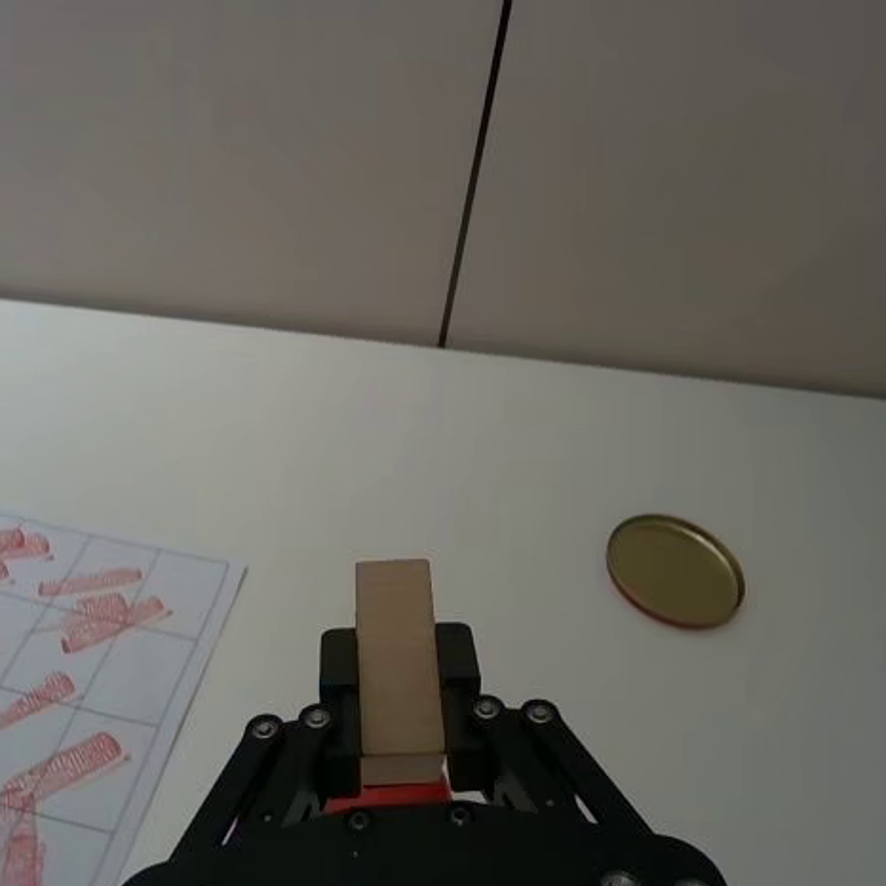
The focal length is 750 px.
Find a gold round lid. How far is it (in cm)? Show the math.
Location: (672, 569)
Edge pixels: (611, 539), (740, 604)
Size in pixels = sqrt((740 - 611)^2 + (604 - 539)^2) = 144 px
True size: about 6.6 cm
Distance from the camera = focal length * true size / size in pixels = 750 * 6.6 / 144 = 34.4 cm
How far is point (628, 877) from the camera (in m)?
0.12
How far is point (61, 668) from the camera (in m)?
0.29
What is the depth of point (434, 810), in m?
0.12
